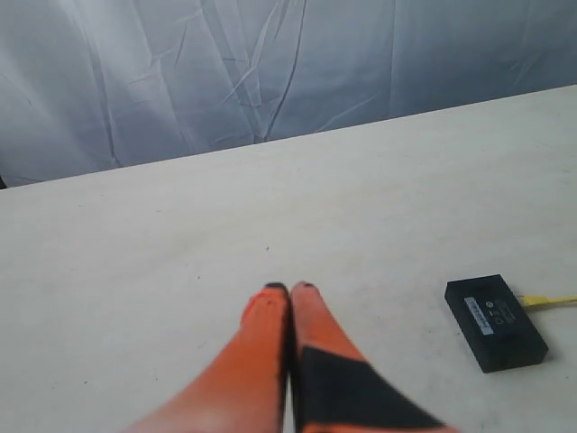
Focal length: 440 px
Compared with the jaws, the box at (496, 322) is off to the right.
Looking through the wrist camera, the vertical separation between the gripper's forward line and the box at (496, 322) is 0.170m down.
